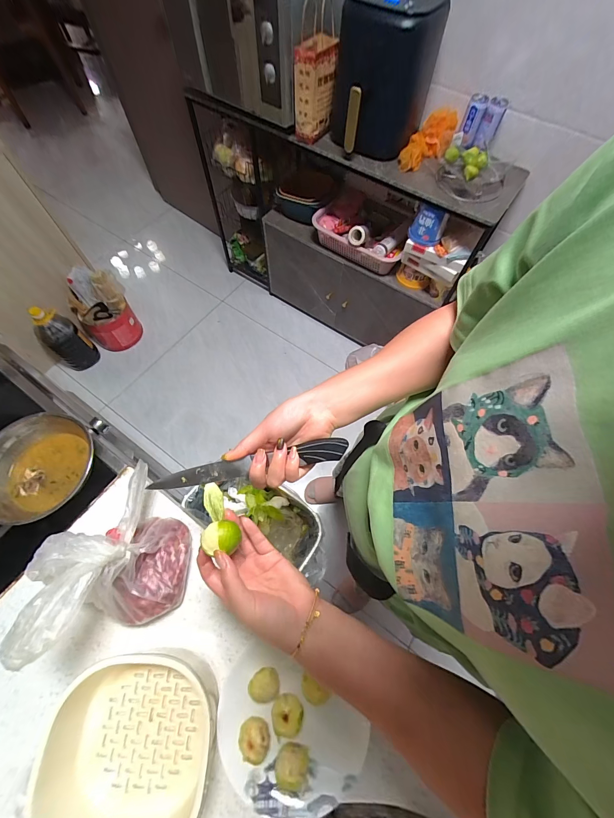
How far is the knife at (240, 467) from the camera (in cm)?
36.0
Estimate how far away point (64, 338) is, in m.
1.35
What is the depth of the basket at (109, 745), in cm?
36.2
